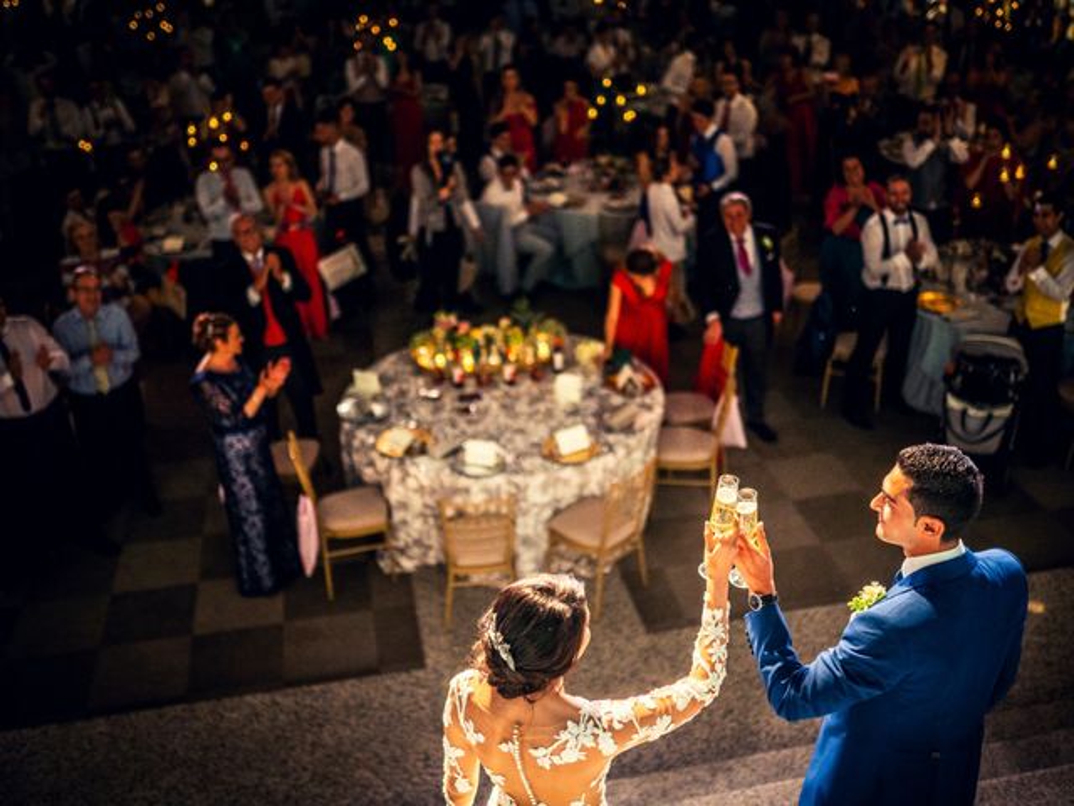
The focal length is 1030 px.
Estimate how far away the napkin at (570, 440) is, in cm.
532.8
